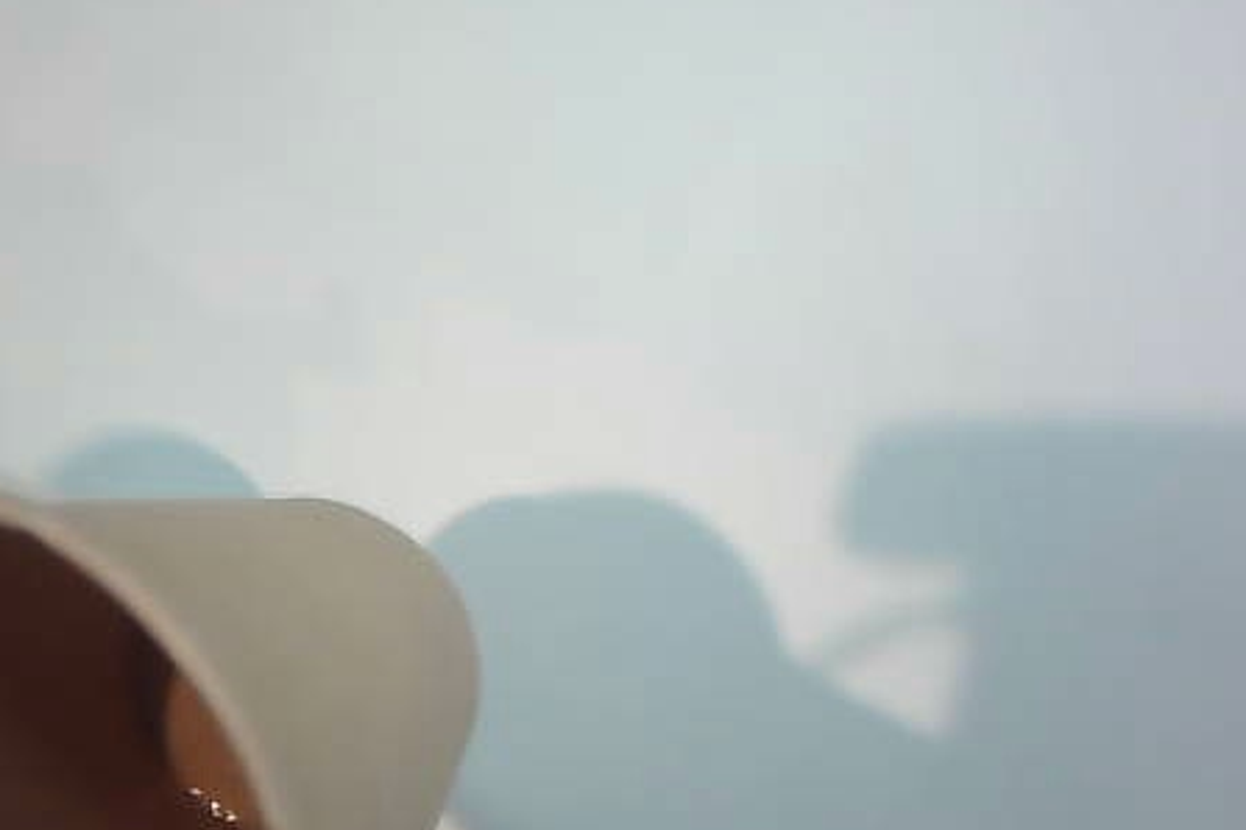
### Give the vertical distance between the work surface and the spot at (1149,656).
About 0.0 cm.

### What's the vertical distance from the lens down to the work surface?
About 26.1 cm.

